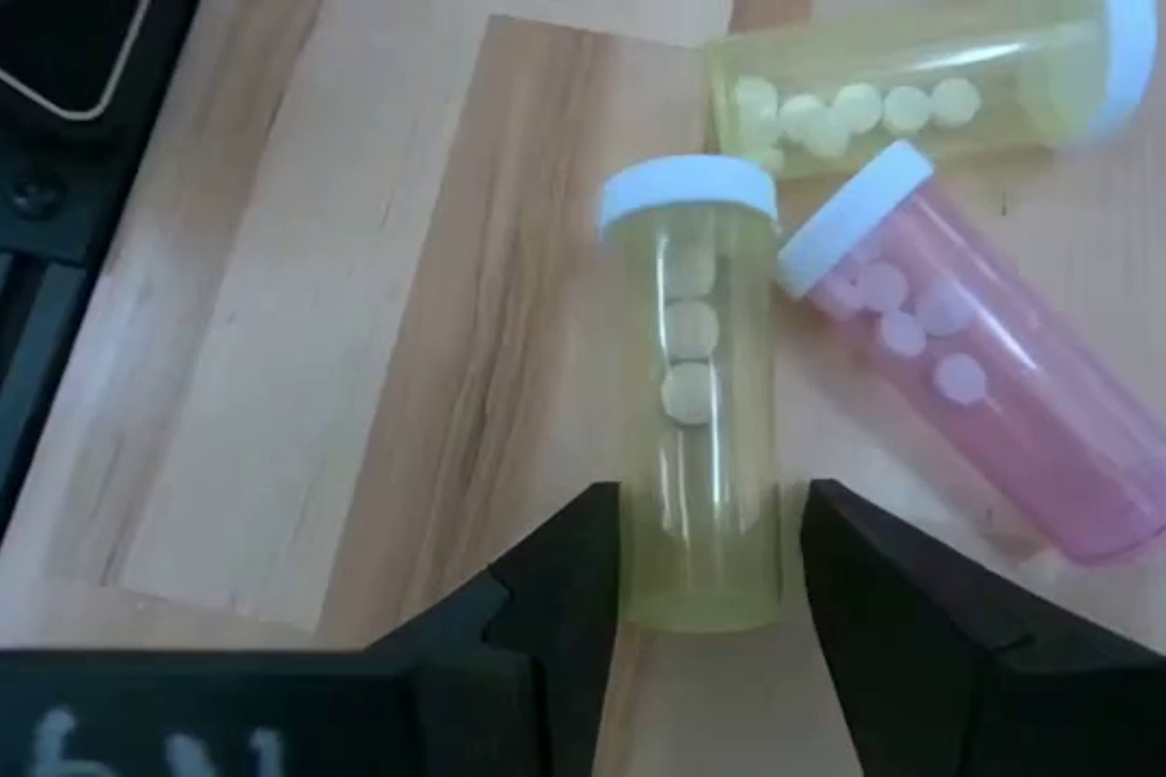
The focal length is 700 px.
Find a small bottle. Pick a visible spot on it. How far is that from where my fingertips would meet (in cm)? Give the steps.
Where the fingertips would meet: at (717, 513), depth ≈ 10.9 cm
Small bottle: at (886, 260), depth ≈ 10.2 cm
Forward = object depth - fingertip depth = 10.2 - 10.9 = -0.7 cm
Right of the fingertips ≈ 2.4 cm
Down from the fingertips ≈ -3.8 cm
Total distance = √(forward² + right² + down²) = √((-0.7)² + 2.4² + (-3.8)²) = 4.5 cm
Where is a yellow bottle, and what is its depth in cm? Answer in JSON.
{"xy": [987, 74], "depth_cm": 10.9}
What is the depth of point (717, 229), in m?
0.098
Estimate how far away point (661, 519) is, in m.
0.099
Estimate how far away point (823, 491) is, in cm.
10.0
